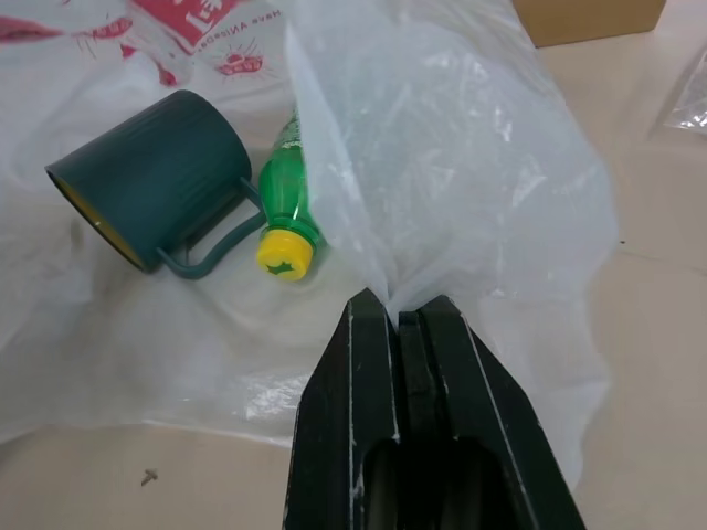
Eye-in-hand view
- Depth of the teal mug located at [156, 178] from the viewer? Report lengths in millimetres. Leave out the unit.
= 236
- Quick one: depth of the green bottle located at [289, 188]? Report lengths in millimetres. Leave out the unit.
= 231
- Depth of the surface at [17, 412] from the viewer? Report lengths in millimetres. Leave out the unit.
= 223
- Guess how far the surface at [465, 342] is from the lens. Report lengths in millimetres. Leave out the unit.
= 68
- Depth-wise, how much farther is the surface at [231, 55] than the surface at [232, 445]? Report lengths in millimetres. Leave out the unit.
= 162
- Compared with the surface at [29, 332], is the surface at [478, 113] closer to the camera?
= Yes
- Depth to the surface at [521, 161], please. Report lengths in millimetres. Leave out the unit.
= 106
